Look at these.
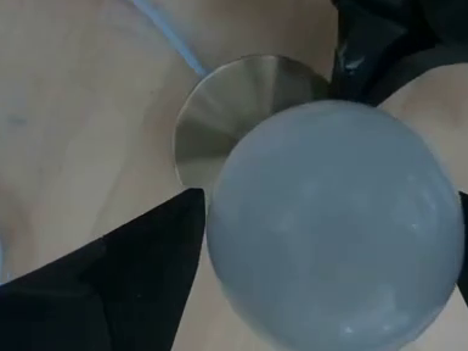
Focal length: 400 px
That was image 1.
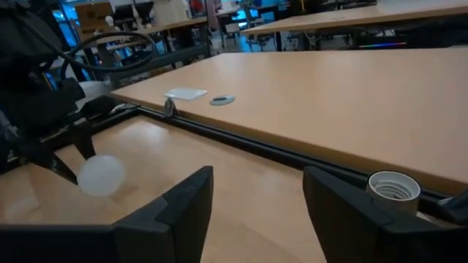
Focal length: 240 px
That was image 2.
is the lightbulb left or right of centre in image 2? left
